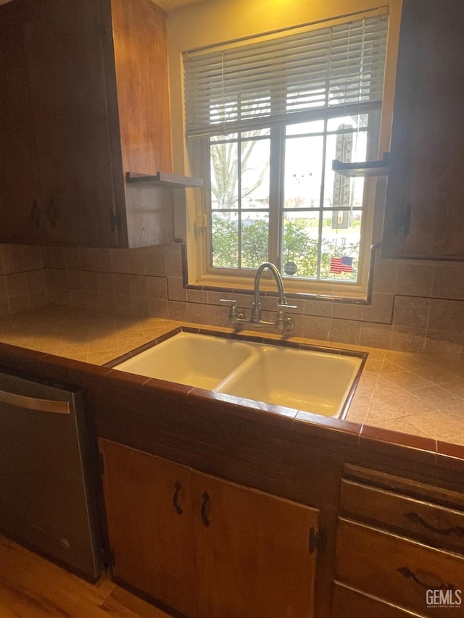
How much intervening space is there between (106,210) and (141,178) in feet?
0.66

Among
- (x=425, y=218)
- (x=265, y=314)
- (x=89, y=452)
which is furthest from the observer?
(x=265, y=314)

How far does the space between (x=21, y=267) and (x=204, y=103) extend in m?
1.35

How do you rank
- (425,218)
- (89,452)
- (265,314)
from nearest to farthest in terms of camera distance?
(425,218), (89,452), (265,314)

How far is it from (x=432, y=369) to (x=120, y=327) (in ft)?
4.41

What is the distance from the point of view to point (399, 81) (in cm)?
99

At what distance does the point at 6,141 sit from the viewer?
65.5 inches

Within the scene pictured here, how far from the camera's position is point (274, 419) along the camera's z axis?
0.98m

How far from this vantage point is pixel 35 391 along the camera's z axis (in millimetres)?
1348

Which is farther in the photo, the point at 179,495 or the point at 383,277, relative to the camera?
the point at 383,277

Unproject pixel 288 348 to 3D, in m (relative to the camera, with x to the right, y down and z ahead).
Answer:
(0.24, 0.17, 1.54)

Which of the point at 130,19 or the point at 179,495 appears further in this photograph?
the point at 130,19

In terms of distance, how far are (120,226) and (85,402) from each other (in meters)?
0.70

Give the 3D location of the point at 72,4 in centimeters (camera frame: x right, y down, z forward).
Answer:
(-61, -116, 140)

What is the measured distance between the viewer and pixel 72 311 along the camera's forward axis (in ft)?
6.76

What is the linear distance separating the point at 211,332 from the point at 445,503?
109cm

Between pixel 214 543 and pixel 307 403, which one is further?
pixel 307 403

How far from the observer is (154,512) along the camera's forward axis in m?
1.27

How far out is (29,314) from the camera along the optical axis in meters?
2.04

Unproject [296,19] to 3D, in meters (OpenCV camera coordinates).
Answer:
(0.25, -1.11, 1.41)

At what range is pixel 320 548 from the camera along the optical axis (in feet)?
3.33

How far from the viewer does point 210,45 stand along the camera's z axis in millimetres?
1566

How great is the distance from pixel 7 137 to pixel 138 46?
0.72 m
